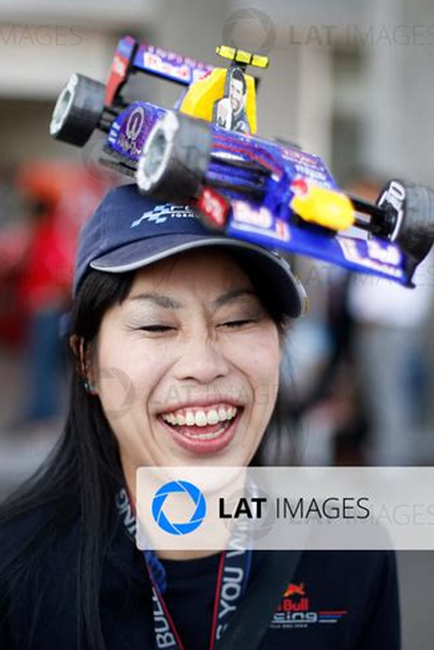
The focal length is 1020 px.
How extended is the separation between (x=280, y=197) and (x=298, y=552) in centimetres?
65

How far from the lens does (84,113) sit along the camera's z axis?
157cm

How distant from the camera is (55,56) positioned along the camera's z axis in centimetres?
865

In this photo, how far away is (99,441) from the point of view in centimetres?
170

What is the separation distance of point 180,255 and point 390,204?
1.07 ft

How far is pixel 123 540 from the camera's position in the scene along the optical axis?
1.63m

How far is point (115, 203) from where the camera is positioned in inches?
61.5

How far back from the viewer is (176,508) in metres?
1.59

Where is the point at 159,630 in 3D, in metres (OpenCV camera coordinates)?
(-0.09, 0.47, 1.55)

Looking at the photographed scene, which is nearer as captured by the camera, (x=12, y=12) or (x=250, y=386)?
(x=250, y=386)

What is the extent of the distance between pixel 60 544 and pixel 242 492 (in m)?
0.32

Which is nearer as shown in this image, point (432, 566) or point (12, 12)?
point (432, 566)

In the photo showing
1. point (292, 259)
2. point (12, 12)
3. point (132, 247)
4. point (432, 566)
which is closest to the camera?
point (132, 247)

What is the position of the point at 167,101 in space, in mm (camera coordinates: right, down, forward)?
(-348, -1551, 7135)

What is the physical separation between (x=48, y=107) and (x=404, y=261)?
24.1 ft

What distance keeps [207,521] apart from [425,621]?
0.65 m

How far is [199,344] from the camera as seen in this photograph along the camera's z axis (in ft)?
4.96

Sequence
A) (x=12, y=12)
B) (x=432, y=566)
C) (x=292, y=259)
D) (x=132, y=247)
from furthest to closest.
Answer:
(x=12, y=12)
(x=292, y=259)
(x=432, y=566)
(x=132, y=247)

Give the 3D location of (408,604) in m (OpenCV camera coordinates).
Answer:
(0.38, 0.56, 2.04)

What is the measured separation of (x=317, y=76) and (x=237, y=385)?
7568 mm

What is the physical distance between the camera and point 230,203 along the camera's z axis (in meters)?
1.25

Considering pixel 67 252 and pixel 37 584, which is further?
pixel 67 252

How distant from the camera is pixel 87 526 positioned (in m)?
1.61
